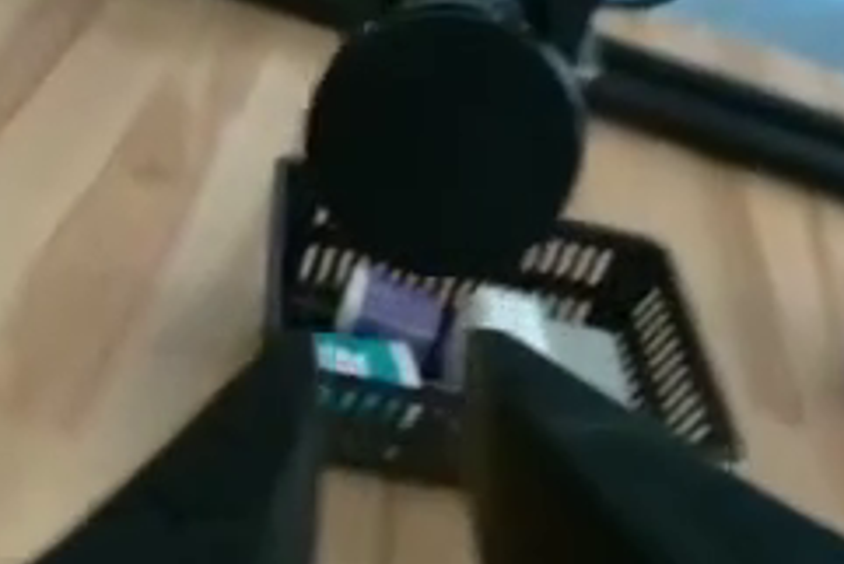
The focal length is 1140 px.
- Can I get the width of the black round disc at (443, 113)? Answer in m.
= 0.045
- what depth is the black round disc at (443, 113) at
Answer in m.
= 0.187
